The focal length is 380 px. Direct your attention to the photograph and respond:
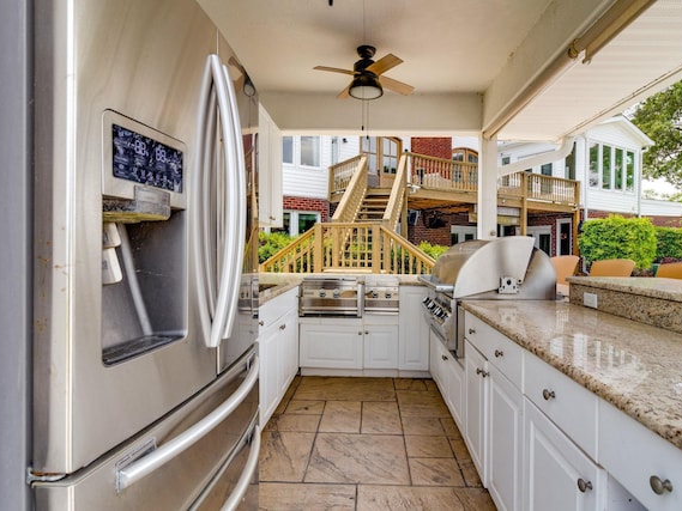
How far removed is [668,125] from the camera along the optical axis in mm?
6975

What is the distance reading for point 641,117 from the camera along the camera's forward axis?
26.7 feet

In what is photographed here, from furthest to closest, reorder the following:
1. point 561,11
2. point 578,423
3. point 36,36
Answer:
point 561,11 > point 578,423 > point 36,36

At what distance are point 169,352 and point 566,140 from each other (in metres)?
4.78

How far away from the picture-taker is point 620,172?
1084cm

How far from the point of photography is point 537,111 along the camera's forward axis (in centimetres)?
358

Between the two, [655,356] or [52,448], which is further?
[655,356]

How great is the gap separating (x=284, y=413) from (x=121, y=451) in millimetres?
2455

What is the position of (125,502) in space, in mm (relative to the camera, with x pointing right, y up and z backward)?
(-432, -495, -781)

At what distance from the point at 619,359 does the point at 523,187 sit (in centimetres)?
974

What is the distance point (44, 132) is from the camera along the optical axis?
0.69m

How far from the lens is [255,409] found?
1.53 m

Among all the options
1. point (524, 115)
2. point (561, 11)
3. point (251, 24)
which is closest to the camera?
point (561, 11)

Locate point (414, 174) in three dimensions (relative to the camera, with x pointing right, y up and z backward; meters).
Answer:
(1.76, 1.95, -9.10)

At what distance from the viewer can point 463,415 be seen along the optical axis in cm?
241

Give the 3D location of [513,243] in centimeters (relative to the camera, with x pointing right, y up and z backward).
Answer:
(119, 8, -259)

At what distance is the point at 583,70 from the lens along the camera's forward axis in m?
2.71

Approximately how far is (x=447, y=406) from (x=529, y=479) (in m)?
1.67

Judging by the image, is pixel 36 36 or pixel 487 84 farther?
pixel 487 84

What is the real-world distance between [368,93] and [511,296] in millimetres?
2039

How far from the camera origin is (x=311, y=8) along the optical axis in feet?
9.08

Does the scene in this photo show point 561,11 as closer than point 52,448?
No

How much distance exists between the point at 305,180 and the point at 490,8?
267 inches
